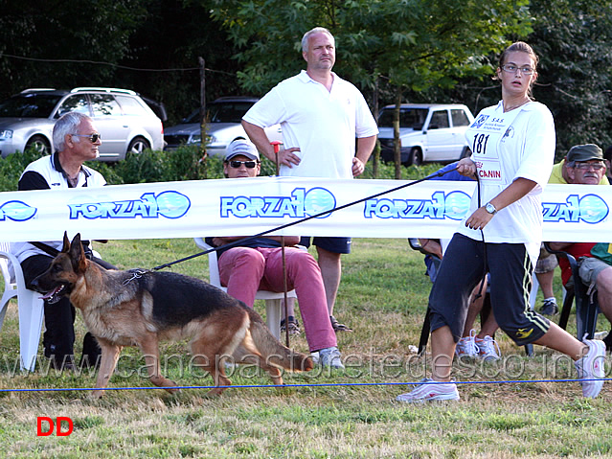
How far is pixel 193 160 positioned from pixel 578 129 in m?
31.1

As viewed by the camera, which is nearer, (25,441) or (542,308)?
(25,441)

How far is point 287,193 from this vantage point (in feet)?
40.3

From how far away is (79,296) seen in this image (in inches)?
387

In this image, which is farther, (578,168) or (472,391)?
(578,168)

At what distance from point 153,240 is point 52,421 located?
48.0ft

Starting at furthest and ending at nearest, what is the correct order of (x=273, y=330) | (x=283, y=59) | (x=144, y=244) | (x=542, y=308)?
1. (x=283, y=59)
2. (x=144, y=244)
3. (x=542, y=308)
4. (x=273, y=330)

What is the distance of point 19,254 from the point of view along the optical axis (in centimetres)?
1166

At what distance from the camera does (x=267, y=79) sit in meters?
32.7

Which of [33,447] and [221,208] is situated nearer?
[33,447]

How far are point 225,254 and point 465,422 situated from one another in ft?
11.7

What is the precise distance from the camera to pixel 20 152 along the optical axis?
29548 mm

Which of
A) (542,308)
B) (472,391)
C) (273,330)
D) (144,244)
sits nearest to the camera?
(472,391)

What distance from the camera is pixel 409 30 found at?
3212 cm

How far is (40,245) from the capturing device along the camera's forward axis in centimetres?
1165

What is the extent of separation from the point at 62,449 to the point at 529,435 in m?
2.20

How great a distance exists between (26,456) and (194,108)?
4298 centimetres

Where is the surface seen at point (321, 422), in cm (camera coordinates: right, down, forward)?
(8, 97, 869)

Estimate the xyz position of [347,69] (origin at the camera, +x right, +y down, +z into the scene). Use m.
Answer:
(0.78, -3.05, 32.78)

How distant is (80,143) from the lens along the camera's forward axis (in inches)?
459

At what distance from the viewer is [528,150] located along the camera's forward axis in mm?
8961

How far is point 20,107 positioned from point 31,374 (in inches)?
945

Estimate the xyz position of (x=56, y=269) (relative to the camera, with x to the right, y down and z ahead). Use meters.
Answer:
(-1.41, 0.23, 9.72)
